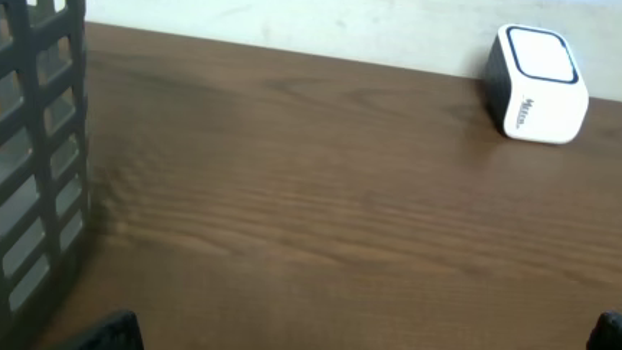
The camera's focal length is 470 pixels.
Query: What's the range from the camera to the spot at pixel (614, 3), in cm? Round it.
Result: It's 53 centimetres away.
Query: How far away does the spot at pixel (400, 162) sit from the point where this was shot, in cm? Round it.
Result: The depth is 43 centimetres.
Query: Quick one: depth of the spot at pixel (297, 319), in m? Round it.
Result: Approximately 0.28 metres.
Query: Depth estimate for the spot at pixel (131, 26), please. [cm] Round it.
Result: About 59 centimetres from the camera.
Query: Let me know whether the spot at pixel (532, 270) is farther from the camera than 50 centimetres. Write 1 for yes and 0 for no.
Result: 0
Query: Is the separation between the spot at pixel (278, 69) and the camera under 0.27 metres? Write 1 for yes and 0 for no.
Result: 0
